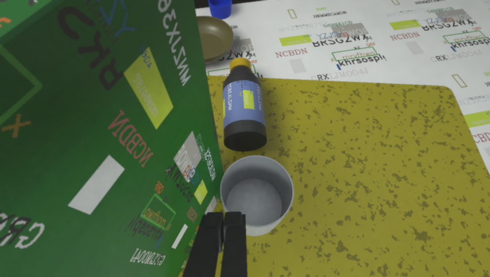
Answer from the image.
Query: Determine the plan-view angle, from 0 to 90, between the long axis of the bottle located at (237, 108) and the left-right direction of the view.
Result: 87°.
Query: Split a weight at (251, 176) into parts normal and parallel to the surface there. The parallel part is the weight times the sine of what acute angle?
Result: 86°.
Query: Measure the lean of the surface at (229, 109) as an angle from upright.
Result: 47°.
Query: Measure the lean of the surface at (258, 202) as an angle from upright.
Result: 90°.
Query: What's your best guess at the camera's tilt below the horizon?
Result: 61°.
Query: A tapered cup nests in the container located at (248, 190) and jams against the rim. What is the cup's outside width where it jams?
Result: 64 millimetres.
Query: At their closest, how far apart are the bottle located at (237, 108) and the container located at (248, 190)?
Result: 35 millimetres.
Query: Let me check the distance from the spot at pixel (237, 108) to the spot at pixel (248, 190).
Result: 94 millimetres.
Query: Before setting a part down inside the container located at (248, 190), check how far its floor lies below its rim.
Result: 59 millimetres.
